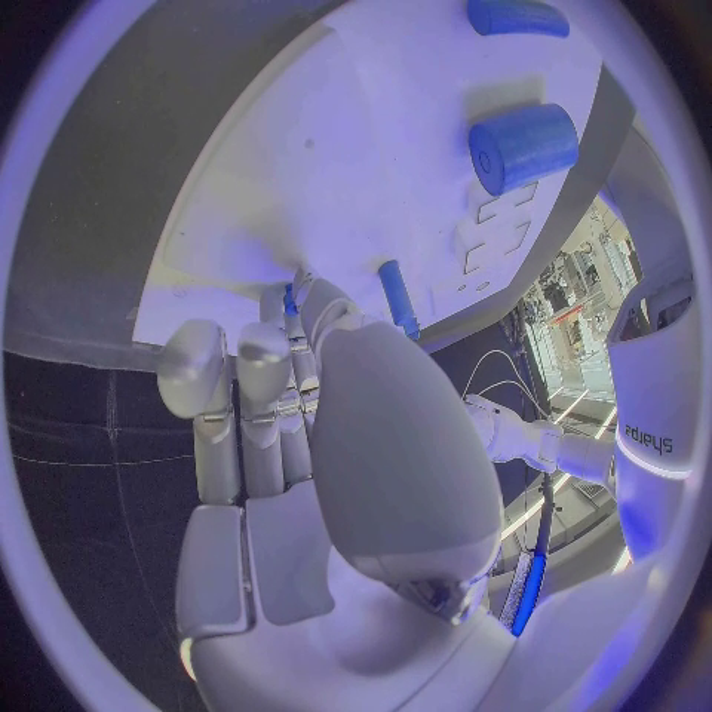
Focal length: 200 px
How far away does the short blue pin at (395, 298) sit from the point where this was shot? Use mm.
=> 138 mm
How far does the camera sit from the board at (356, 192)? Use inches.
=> 3.7 in
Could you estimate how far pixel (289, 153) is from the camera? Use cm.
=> 6.8 cm
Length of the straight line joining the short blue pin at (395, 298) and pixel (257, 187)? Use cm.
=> 10.3 cm
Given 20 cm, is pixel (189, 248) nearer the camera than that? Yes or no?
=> yes
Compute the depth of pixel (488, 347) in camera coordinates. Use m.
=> 0.686 m
